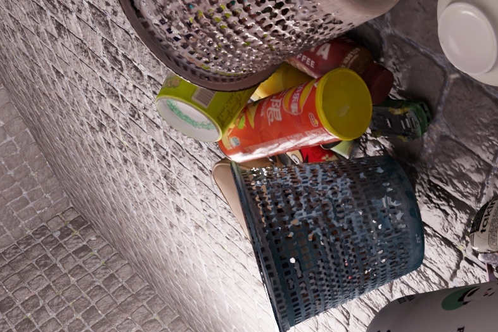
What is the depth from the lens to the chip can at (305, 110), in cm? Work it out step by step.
Edges: (222, 152), (369, 92)
Physical span across the view ≈ 18.0 cm
Apparent span = √((369 − 222)² + (152 − 92)²) = 159 px
Focal length ≈ 580 px
Distance from the camera = focal length × physical span / apparent span = 580 × 18.0 / 159 = 65.7 cm
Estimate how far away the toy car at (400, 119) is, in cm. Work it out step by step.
Edges: (371, 119), (431, 119)
Physical span across the view ≈ 6.7 cm
Apparent span = 431 − 371 = 60 px
Distance from the camera = focal length × physical span / apparent span = 580 × 6.7 / 60 = 64.8 cm
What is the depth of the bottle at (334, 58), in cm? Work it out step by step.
Edges: (258, 87), (392, 86)
Physical span across the view ≈ 15.1 cm
Apparent span = √((392 − 258)² + (87 − 86)²) = 134 px
Distance from the camera = focal length × physical span / apparent span = 580 × 15.1 / 134 = 65.4 cm
